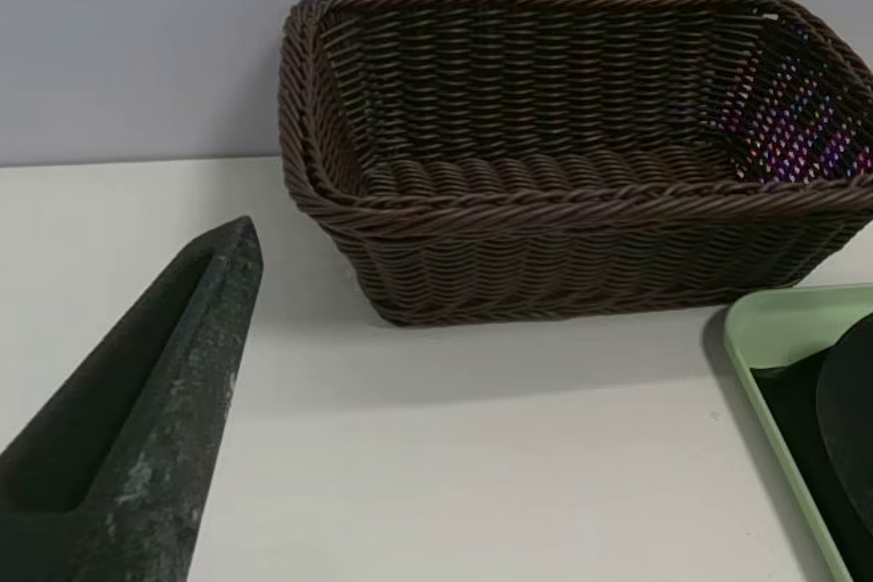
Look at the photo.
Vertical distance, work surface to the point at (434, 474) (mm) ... 0
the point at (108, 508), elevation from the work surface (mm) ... 246
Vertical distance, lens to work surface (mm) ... 311
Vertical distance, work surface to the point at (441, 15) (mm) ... 99
